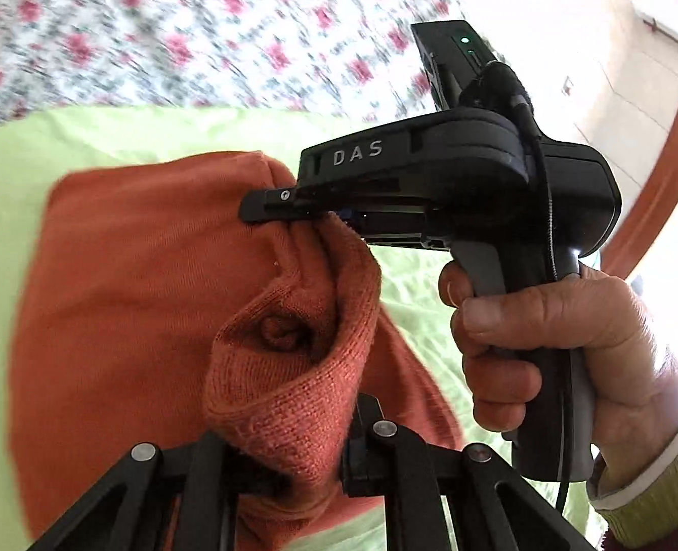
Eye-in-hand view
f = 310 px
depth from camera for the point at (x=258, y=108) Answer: About 41.3 cm from the camera.
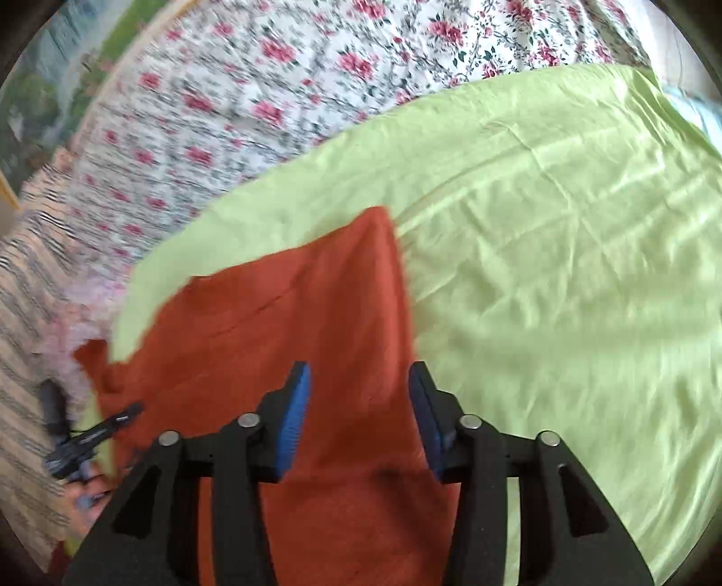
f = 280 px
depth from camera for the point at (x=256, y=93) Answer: About 30.3 cm from the camera.
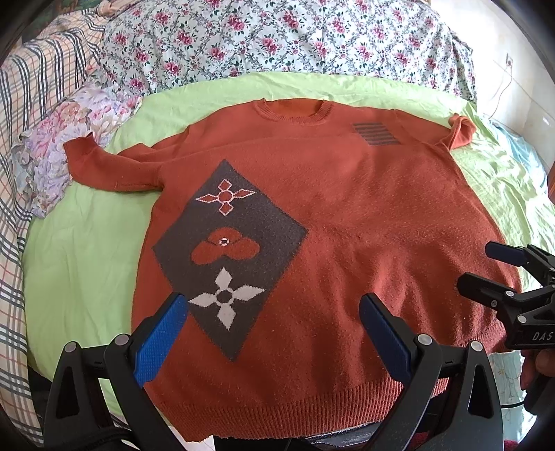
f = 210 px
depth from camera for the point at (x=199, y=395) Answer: About 13.8 cm from the camera.
